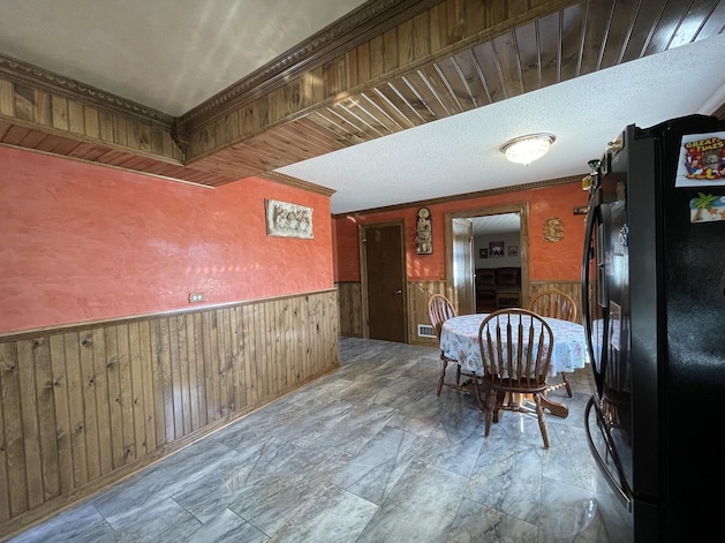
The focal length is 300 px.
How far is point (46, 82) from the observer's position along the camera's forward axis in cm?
144

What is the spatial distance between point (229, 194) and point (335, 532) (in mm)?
2553

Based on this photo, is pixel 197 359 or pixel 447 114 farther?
pixel 197 359

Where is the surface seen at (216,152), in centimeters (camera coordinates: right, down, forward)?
(-90, -73, 183)

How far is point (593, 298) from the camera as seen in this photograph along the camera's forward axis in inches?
50.3

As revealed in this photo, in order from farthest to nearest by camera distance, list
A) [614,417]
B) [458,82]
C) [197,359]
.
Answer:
[197,359] > [458,82] > [614,417]

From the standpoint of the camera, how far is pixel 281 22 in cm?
121

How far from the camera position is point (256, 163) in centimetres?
204

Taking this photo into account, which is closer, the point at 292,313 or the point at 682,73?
the point at 682,73

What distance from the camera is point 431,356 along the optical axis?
4188 mm

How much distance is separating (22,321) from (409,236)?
4.29 m

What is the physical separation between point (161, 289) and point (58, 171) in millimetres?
908

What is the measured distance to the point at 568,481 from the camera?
5.67 feet

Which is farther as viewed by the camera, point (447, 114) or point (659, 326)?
point (447, 114)

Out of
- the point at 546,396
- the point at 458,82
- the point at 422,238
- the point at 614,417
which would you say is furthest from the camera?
the point at 422,238

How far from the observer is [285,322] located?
3183 mm

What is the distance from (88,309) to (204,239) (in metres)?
0.90

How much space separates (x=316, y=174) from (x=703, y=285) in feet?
9.61

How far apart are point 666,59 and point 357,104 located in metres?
1.55

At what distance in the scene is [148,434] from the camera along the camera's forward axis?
2.07m

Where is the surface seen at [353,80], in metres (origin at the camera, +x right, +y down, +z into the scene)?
(-0.04, -0.81, 1.26)

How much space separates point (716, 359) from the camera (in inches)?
30.5

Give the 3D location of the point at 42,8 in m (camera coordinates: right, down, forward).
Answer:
(-1.18, -0.96, 1.09)
